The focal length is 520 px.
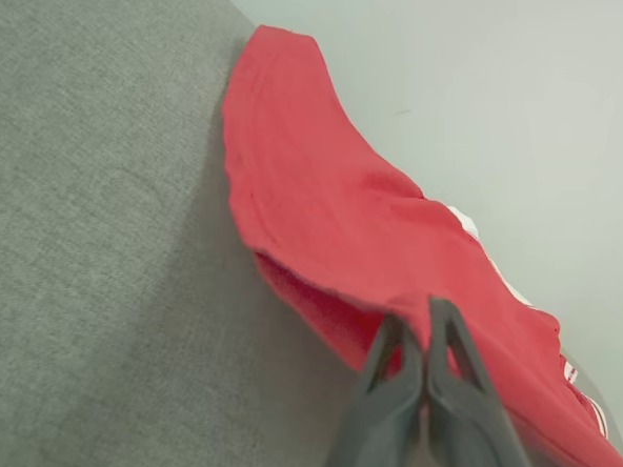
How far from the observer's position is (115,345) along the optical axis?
0.18 m

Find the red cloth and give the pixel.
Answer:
(337, 204)

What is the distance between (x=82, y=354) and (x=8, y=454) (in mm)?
35

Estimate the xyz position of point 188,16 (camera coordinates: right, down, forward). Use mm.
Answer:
(-73, -135, 354)

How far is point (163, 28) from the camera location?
31.8cm

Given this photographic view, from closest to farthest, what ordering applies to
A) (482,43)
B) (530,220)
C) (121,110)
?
(121,110)
(482,43)
(530,220)

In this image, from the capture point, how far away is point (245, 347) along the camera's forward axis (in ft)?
0.71

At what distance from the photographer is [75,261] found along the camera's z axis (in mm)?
183

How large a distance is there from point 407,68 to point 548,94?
0.557 feet

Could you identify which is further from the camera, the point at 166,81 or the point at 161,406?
the point at 166,81

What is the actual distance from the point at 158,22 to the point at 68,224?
0.17 m

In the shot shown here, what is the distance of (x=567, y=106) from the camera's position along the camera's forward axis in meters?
0.59

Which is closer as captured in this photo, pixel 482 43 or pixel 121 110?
pixel 121 110

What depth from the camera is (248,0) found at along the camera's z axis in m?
0.56

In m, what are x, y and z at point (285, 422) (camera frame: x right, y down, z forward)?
(-0.010, 0.078, 0.209)

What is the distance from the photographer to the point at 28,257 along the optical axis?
0.566 ft

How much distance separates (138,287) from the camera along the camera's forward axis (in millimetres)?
194

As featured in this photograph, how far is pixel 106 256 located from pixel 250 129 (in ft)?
0.46
